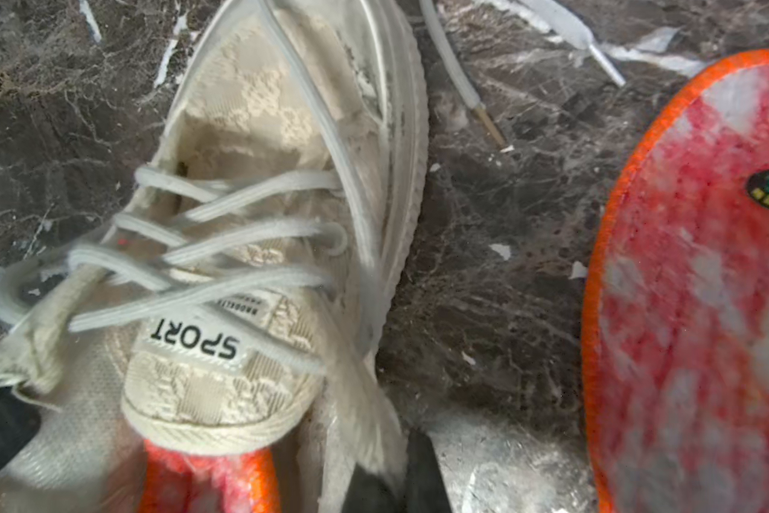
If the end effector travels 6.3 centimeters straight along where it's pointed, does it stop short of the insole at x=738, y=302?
No.

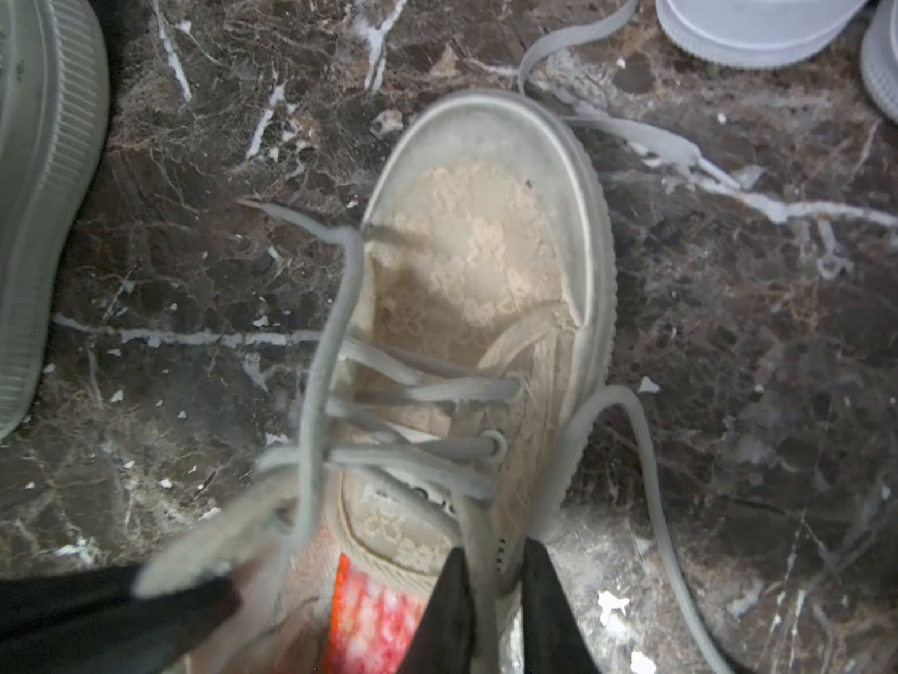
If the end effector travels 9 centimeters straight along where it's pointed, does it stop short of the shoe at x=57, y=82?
Yes.

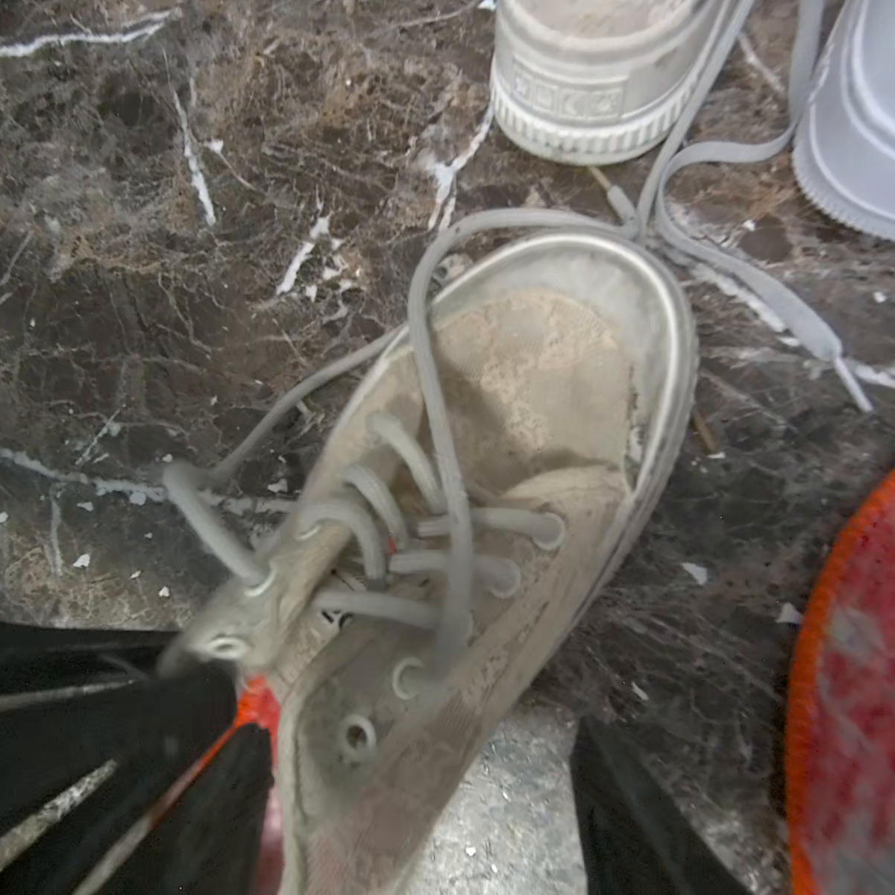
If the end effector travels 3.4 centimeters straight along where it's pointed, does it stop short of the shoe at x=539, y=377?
Yes.

